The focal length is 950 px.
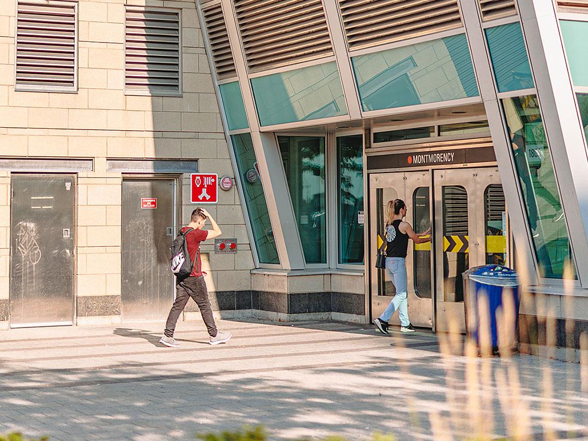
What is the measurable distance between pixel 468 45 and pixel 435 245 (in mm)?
3266

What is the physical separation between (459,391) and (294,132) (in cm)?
692

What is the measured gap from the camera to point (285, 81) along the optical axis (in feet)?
46.5

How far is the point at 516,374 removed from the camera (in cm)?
994

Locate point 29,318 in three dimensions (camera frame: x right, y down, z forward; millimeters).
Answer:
(-3988, 1475, 14251)

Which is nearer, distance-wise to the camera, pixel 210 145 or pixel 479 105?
pixel 479 105

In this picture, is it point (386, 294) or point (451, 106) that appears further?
point (386, 294)

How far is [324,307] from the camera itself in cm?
1526

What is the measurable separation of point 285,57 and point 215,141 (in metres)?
2.14

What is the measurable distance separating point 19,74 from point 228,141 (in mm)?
3447

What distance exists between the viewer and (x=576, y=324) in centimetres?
1049

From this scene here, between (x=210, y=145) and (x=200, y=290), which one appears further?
(x=210, y=145)

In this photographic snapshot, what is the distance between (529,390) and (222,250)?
7343 mm

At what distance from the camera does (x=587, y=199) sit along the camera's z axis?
33.8ft

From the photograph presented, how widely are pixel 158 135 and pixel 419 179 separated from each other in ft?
14.0

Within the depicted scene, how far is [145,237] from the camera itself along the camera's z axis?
15048 millimetres

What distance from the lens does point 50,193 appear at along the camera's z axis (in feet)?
47.4

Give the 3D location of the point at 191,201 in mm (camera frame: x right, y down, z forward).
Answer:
(-1646, -305, 15180)

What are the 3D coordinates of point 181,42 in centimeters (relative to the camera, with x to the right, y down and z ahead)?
(-182, -288, 1526)

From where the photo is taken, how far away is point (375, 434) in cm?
416

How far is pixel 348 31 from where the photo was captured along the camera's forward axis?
1284cm
